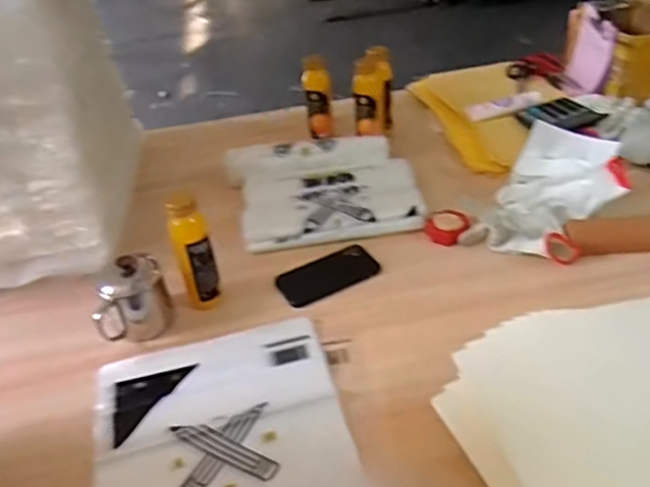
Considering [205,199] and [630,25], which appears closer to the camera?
[205,199]

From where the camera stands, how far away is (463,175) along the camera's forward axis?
1.06m

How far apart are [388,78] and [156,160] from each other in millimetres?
482

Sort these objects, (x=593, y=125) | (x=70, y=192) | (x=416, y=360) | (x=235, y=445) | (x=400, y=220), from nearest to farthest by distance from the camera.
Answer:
(x=235, y=445) < (x=416, y=360) < (x=70, y=192) < (x=400, y=220) < (x=593, y=125)

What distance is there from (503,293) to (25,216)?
67.7 centimetres

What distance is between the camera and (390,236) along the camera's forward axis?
3.082 feet

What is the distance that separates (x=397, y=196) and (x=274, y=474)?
0.49 meters

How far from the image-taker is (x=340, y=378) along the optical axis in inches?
29.20

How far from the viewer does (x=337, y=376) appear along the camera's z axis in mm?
744

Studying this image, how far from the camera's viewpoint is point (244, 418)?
0.70 m

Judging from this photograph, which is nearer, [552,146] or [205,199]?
[552,146]

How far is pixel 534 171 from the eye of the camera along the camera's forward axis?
93.6cm

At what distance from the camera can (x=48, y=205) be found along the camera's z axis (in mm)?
855

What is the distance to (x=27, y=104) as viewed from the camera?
29.29 inches

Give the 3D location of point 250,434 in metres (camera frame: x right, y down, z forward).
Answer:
(-0.084, 0.216, 0.686)

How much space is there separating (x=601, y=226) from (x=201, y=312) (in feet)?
1.94

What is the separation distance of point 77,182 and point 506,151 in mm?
714

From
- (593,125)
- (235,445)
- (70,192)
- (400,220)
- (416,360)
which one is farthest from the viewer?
(593,125)

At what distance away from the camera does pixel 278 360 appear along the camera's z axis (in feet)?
2.53

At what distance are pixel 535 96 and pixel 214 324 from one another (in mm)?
760

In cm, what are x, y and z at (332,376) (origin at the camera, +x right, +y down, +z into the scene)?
(0.9, 16.3, 74.6)

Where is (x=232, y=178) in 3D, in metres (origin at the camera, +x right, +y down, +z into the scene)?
(-0.168, -0.118, 1.097)

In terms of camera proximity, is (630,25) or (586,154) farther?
(630,25)
